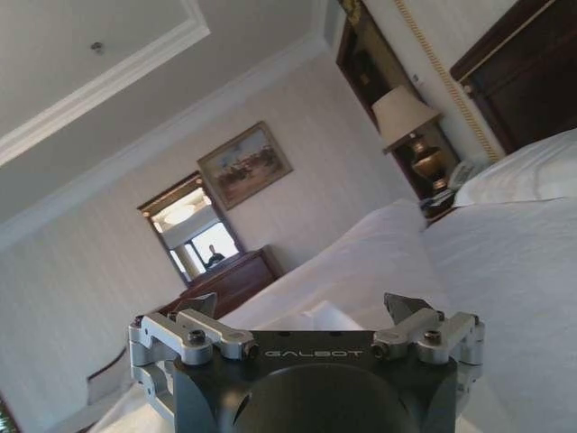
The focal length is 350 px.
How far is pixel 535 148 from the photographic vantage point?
1.349 metres

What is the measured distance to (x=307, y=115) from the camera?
3.565 metres

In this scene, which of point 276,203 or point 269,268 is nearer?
point 269,268

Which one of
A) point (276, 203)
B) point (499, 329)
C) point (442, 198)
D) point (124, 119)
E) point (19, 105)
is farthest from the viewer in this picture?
point (276, 203)

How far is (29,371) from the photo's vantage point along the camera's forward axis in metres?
3.651

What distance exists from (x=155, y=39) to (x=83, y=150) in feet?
4.122

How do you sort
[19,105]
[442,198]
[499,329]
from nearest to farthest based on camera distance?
[499,329], [442,198], [19,105]

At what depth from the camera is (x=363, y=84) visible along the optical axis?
3.417m

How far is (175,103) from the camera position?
10.875 ft

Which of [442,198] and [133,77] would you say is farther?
[133,77]

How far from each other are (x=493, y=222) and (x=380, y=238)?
0.544m

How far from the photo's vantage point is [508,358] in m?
0.528

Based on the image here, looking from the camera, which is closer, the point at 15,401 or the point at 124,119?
the point at 124,119

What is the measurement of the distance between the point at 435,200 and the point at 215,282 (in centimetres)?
195.7

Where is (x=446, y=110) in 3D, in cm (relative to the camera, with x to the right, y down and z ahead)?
(100.3, -67.1, 217.0)

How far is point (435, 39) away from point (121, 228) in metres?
3.224

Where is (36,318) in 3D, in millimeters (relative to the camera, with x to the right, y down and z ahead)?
(-2581, 1041, 3653)

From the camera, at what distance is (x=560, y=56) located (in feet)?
4.119

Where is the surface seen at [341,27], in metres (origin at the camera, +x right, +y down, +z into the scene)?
(0.480, -1.614, 2.959)

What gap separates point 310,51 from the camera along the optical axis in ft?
11.645

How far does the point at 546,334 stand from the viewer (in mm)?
531

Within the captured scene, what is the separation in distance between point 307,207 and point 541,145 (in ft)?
7.691

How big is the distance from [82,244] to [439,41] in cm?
362.5
